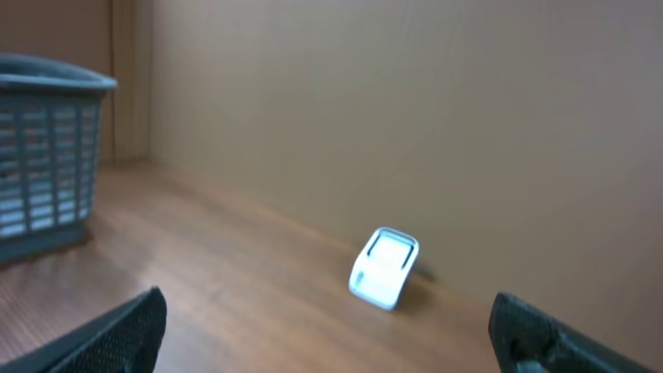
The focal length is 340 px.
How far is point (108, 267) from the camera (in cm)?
53.7
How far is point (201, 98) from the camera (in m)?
0.907
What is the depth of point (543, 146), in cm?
54.8
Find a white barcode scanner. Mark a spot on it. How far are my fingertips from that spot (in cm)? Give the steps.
Where the fingertips would meet: pixel (327, 308), depth ≈ 9.5 cm
White barcode scanner: pixel (387, 255), depth ≈ 60.0 cm
Forward = object depth − fingertip depth = 60.0 − 9.5 = 50.5 cm
Right of the fingertips ≈ 10.7 cm
Down from the fingertips ≈ 9.0 cm
Distance = √(forward² + right² + down²) = √(50.5² + 10.7² + 9.0²) = 52.4 cm
